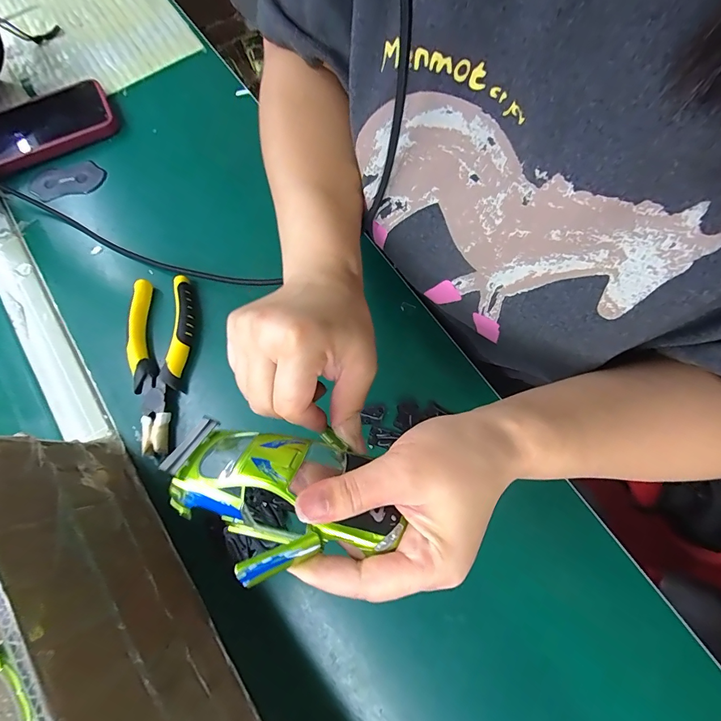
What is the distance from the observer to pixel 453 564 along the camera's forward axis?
0.570 feet

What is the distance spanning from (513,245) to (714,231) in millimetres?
85

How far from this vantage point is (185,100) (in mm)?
452

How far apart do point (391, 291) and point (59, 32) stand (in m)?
0.565

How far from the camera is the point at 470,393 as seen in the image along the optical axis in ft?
1.113

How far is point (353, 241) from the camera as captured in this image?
26.6cm

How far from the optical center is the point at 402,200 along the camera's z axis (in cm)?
26.2

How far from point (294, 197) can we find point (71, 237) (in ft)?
0.975

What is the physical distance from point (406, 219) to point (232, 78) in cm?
35.3

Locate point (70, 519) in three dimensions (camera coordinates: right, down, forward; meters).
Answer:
(-0.168, 0.092, 0.222)

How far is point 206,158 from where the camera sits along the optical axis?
45.0 centimetres

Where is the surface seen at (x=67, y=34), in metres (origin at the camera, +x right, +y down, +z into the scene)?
(-0.378, -0.420, 0.492)

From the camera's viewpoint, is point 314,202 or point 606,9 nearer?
point 606,9

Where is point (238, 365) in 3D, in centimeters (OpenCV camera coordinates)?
(-7.1, 0.3, 22.3)

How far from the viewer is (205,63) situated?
1.541 feet

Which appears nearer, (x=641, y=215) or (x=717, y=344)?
(x=641, y=215)

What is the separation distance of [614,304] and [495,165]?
0.099 meters

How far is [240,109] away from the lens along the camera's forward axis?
462mm

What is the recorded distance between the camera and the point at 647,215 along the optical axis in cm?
17.5

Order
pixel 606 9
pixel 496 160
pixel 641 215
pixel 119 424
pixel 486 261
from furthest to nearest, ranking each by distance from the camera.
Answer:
pixel 119 424, pixel 486 261, pixel 496 160, pixel 641 215, pixel 606 9

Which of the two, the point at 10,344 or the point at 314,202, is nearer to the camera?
the point at 314,202

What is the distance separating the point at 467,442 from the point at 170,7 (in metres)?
0.647

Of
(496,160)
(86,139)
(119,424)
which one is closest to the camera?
(496,160)
